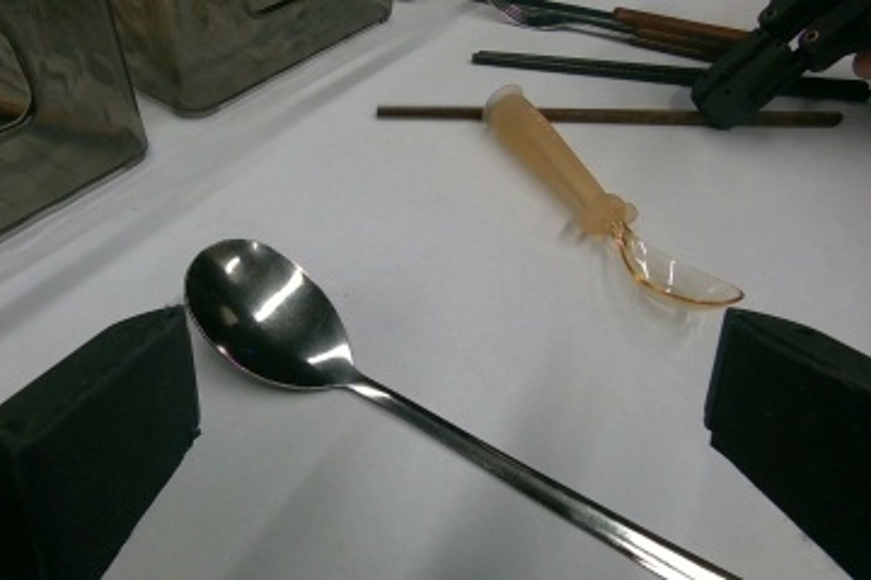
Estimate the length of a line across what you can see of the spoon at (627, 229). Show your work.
Physical size: about 12.5 cm
Opposite edges: (486, 101), (712, 306)
Size in pixels = sqrt((712 - 486)^2 + (306 - 101)^2) = 305 px
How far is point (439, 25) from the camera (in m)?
0.301
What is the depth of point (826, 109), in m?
0.292
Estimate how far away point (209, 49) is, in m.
0.203
